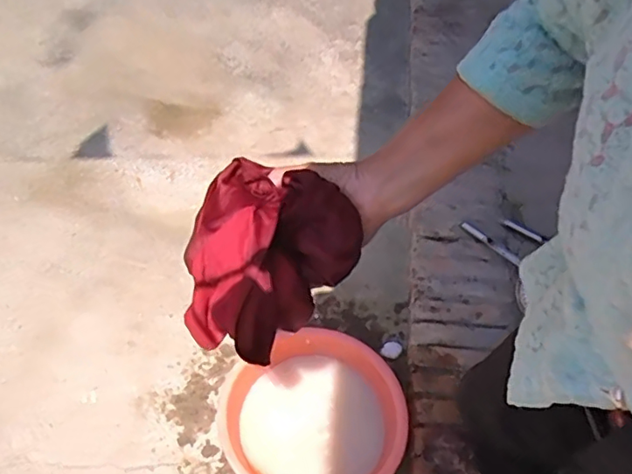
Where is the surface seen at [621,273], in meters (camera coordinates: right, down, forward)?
(0.138, 0.017, 0.269)

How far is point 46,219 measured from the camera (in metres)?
1.502

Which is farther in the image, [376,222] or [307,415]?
[307,415]

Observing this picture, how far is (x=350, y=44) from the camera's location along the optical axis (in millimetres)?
2014

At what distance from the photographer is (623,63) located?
252 millimetres

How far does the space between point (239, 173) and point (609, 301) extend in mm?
316

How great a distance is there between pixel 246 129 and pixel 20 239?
73.2 centimetres

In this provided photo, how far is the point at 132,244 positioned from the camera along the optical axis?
1.474 m

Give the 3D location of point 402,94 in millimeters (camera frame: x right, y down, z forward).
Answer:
(267, -449, 1816)

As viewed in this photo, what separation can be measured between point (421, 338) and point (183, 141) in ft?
3.151

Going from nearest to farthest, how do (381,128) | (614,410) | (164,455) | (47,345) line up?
(614,410), (164,455), (47,345), (381,128)

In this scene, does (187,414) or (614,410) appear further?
(187,414)

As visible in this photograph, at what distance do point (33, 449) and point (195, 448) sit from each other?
0.343 meters

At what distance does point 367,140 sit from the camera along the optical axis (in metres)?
1.703

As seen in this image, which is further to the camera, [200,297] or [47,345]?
[47,345]

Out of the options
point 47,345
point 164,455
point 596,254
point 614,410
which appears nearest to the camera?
point 596,254

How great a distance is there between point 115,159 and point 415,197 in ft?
4.531

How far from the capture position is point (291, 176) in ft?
1.587

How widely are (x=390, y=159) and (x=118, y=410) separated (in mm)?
985

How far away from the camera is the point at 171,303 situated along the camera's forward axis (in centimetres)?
137.7

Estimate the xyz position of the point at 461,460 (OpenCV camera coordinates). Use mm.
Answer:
(262, 408, 1037)

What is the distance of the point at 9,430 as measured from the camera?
3.767 feet

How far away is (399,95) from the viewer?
5.944ft
